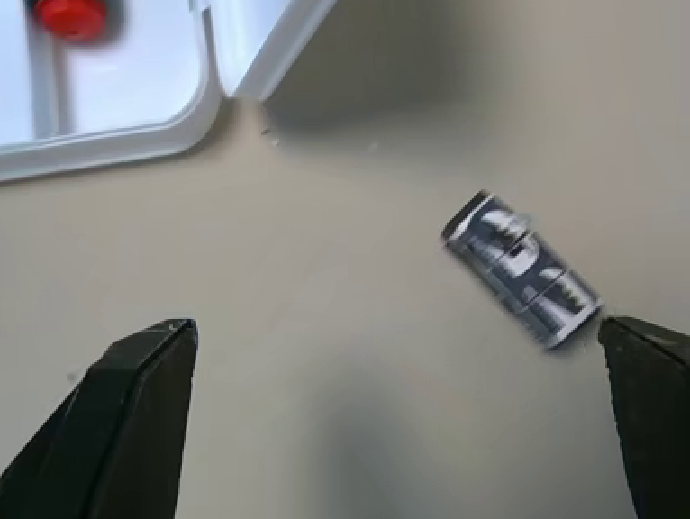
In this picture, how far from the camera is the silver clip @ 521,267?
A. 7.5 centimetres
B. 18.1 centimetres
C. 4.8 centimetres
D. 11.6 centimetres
B
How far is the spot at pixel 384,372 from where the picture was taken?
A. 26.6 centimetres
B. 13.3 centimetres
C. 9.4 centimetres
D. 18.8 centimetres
D
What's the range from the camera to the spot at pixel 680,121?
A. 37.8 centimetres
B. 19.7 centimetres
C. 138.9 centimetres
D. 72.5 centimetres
B
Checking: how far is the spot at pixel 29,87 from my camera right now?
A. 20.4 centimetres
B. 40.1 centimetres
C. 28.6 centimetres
A
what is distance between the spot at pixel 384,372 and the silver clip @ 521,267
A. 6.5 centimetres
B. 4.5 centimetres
B
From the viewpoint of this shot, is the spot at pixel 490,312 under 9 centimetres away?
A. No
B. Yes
A
